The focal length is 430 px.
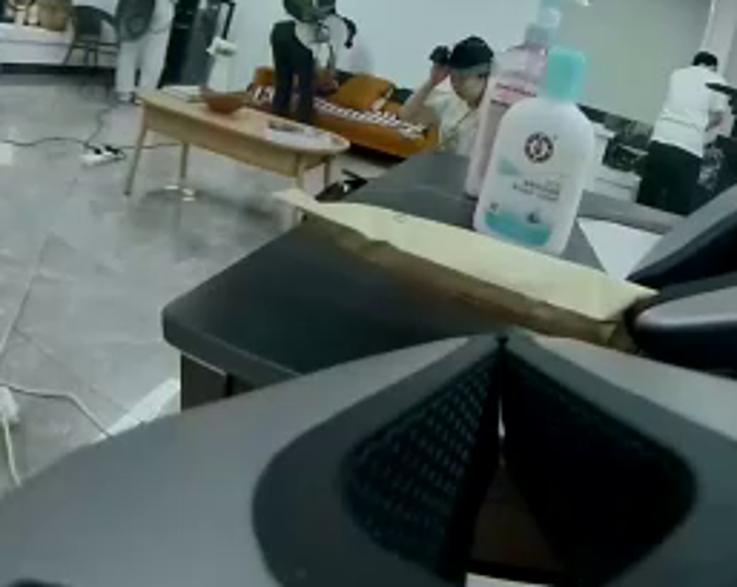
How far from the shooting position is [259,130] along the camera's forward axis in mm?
1687

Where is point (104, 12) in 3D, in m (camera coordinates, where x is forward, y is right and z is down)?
(3.392, -2.666, -2.344)

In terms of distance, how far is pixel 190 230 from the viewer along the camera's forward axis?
1.87 metres

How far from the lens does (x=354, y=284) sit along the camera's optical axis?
198 mm

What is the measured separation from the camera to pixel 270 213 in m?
2.21

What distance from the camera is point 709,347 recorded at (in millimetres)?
124

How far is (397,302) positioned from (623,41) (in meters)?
4.12

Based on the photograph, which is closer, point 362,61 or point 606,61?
point 606,61

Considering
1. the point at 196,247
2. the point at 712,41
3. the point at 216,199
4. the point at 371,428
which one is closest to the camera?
the point at 371,428

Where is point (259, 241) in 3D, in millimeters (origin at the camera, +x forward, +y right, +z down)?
(1926, -470, -206)

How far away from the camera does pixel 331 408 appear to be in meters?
0.09

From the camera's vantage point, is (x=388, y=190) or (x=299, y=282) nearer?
(x=299, y=282)

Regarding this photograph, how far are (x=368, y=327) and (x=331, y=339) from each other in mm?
17

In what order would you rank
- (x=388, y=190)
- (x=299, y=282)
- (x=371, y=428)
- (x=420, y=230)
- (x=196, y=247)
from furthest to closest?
(x=196, y=247) → (x=388, y=190) → (x=299, y=282) → (x=420, y=230) → (x=371, y=428)

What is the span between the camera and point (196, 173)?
2403mm

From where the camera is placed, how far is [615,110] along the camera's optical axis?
325.4cm

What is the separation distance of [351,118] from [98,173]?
1899 millimetres

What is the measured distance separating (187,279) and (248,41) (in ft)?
10.95

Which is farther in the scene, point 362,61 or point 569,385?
point 362,61

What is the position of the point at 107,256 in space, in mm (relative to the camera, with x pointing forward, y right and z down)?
(1565, -942, -80)

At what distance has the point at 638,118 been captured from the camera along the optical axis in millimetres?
3226

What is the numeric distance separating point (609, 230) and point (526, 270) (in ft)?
1.09

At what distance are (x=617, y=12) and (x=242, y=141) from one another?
3436mm
